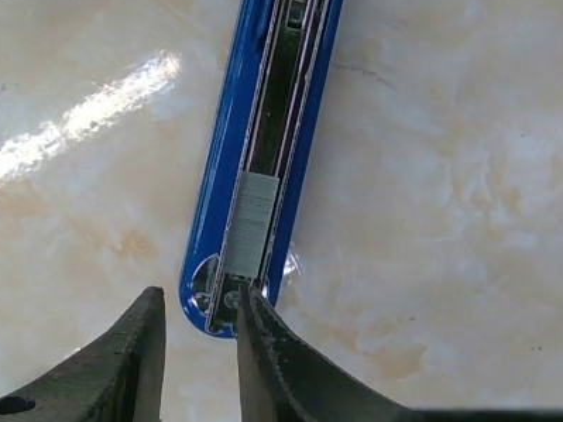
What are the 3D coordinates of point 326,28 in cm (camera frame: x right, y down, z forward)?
(1.4, -5.9, 18.5)

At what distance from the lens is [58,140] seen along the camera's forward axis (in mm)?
192

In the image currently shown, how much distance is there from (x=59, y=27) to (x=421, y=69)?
0.127m

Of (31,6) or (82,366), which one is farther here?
(31,6)

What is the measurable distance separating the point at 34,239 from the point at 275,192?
0.308 ft

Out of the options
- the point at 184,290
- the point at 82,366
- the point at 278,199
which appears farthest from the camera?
the point at 184,290

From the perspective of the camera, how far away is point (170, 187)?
200mm

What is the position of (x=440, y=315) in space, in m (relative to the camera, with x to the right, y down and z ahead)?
(0.061, 0.041, 0.222)

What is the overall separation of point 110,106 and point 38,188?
4.0cm

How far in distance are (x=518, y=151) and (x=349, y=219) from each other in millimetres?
66

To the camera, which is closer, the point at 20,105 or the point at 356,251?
the point at 20,105

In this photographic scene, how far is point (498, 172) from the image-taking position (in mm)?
213

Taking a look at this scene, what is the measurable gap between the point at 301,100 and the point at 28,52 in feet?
0.318

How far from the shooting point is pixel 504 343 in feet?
0.746

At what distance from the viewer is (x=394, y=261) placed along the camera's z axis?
0.706 ft

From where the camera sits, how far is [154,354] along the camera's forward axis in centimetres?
11.3

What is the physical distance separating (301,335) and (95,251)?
0.086m

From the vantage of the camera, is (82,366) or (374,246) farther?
(374,246)

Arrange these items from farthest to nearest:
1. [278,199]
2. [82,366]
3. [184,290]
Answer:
1. [184,290]
2. [278,199]
3. [82,366]

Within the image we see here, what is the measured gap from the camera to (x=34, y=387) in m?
0.078

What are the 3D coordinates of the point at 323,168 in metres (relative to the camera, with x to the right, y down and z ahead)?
(0.015, -0.015, 0.205)

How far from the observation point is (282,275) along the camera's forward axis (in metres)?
0.212

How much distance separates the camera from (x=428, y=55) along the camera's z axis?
201 mm
